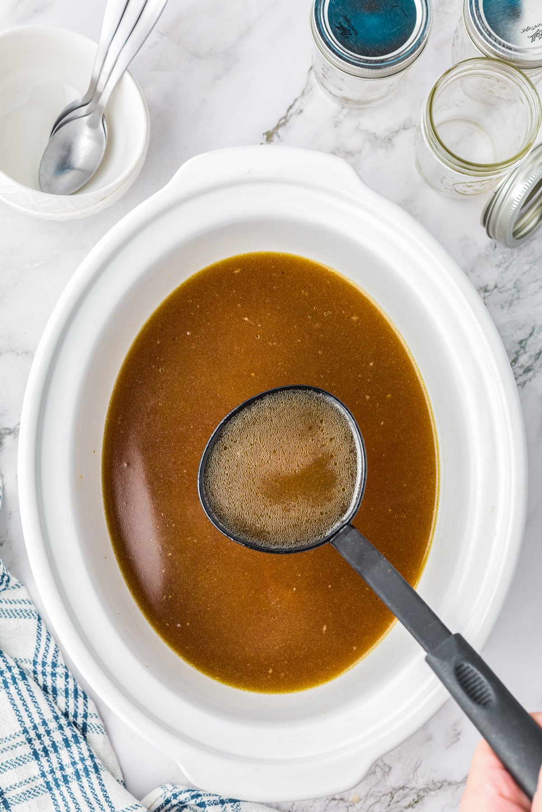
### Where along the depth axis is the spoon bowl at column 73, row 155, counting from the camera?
It's about 52.0 cm away.

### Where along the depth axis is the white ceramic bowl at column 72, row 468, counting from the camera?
It's about 49.3 cm away.

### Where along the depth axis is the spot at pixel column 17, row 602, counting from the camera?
It's about 53.3 cm away.

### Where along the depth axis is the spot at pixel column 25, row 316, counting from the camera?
It's about 53.9 cm away.

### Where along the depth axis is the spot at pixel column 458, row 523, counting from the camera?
It's about 49.2 cm away.

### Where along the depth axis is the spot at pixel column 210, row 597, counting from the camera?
It's about 51.5 cm away.

